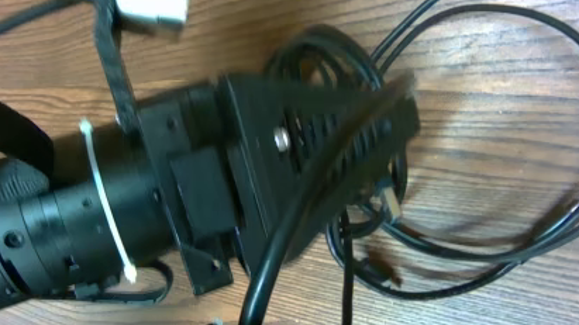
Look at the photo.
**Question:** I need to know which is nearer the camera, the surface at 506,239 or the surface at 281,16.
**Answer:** The surface at 506,239.

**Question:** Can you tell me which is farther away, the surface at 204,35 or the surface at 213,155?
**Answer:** The surface at 204,35.

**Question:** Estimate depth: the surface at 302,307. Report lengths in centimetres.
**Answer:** About 30.7 centimetres.

